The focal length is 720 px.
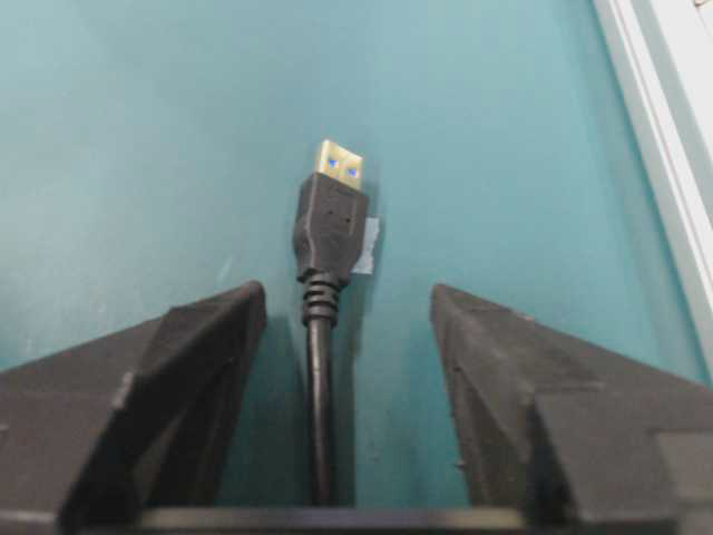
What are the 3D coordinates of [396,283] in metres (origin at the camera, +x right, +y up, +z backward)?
(0.009, -0.001, -0.150)

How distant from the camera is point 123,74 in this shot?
17.3 cm

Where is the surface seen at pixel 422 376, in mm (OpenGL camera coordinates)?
(14, -19, -142)

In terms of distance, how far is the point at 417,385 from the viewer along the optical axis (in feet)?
0.461

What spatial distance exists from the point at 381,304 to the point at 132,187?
0.196ft

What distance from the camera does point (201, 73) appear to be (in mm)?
175

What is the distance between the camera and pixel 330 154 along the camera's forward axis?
16.8cm

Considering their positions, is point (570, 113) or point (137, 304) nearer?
point (137, 304)

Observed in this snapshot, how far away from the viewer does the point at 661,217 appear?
161mm

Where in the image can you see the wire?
(320, 368)

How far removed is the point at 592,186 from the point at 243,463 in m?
0.098

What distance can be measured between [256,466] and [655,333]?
8.4cm

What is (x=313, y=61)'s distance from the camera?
18.0 centimetres

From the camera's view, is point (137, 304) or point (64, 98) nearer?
point (137, 304)

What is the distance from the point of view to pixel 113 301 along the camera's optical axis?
0.142 metres

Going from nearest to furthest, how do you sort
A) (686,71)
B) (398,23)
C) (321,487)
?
(321,487)
(686,71)
(398,23)

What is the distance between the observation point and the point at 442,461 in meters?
0.138

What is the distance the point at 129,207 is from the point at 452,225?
70 millimetres
